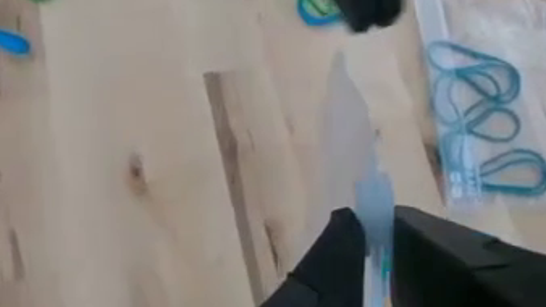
- depth of the spot at pixel (399, 257)
Answer in a sentence.
- The spot at pixel (399, 257) has a depth from the camera of 0.081 m.
- Measure the spot at pixel (273, 121) to the pale wood-grain desk seen at (121, 167), straight line. Answer in a sentence.
- Measured point to point, the spot at pixel (273, 121) and the pale wood-grain desk seen at (121, 167) are 0.094 m apart.
- How far does the camera sit from the pale wood-grain desk seen at (121, 167)? Answer in a sentence.
- The photo places the pale wood-grain desk seen at (121, 167) at a depth of 0.314 m.
- What depth does the camera see the spot at pixel (136, 100) at? Answer in a sentence.
- The camera sees the spot at pixel (136, 100) at a depth of 0.326 m.
